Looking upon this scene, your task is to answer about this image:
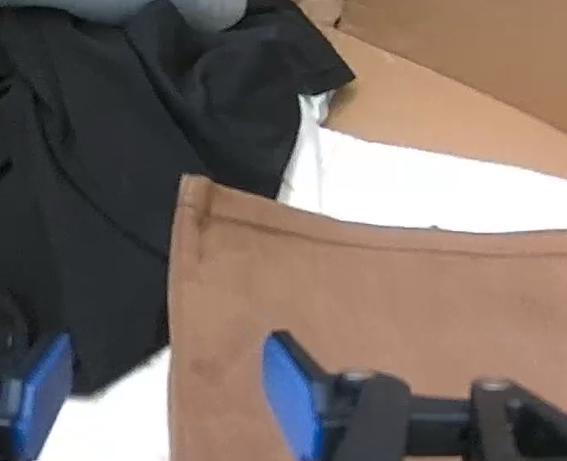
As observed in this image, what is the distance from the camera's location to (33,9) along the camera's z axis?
31.0 cm

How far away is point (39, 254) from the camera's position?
292 millimetres

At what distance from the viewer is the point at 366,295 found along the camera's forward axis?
14.03 inches

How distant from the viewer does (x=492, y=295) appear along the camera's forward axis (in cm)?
37.5

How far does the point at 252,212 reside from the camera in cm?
32.9

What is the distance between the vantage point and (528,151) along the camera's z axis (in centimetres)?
50.0

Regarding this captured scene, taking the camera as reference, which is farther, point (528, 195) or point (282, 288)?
point (528, 195)

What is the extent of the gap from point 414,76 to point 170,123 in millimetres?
297

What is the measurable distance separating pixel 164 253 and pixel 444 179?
0.738 feet

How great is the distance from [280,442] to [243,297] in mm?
77

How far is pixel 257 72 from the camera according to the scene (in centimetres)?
32.9

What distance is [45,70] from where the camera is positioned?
0.30 metres

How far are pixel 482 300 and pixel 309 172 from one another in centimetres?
13.4

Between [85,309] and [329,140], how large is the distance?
21.2cm

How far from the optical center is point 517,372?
0.35 m

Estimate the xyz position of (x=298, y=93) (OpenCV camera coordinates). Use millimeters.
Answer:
(9, -78, 351)

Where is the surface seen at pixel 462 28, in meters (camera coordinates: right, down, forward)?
(0.159, -0.168, 0.500)

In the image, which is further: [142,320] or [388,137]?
[388,137]

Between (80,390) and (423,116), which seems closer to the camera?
(80,390)

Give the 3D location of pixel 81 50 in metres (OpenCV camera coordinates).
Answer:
(-0.104, -0.094, 0.303)

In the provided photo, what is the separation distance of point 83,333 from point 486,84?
0.41 metres
